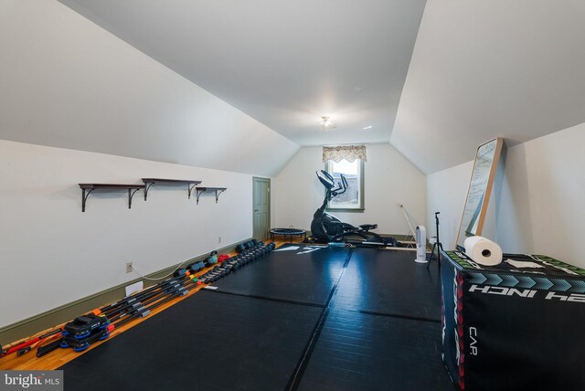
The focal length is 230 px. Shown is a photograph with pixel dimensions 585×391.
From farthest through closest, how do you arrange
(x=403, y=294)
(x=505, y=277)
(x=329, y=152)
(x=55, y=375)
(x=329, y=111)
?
(x=329, y=152) → (x=329, y=111) → (x=403, y=294) → (x=55, y=375) → (x=505, y=277)

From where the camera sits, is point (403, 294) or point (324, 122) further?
point (324, 122)

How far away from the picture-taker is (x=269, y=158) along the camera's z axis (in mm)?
5977

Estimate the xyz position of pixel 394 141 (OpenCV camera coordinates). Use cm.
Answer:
(252, -134, 579)

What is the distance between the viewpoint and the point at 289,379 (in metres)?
1.59

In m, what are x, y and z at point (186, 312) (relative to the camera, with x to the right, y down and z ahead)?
(-1.14, 1.25, 2.50)

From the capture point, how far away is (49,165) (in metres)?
2.31

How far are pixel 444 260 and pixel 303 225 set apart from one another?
547 centimetres

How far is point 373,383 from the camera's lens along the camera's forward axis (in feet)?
5.09

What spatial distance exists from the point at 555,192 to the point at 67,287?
436 cm

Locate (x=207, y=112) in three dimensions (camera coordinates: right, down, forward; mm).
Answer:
(-1224, -1185, 3357)

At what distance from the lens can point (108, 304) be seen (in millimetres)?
2734

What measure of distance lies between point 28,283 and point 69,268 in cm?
30

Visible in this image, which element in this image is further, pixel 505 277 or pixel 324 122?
pixel 324 122

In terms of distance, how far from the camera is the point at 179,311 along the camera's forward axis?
2531 millimetres

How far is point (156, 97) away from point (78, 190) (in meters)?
1.31

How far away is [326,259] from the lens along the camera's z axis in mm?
4293

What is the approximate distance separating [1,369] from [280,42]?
3.43 m

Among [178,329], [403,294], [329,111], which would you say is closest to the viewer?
[178,329]

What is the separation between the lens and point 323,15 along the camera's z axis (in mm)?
1764

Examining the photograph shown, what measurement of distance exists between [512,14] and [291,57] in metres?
1.64

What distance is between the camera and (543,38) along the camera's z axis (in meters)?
1.23

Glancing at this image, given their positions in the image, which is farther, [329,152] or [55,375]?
[329,152]
